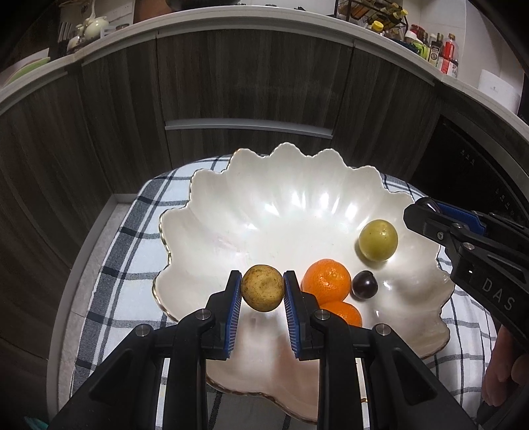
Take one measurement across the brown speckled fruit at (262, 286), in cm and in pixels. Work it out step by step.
Actual size ≈ 2.7 cm
Edges: (262, 264), (262, 312)
Apparent size = 312 − 264 = 48 px
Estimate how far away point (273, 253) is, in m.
0.214
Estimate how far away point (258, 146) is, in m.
0.663
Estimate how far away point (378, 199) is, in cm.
23.4
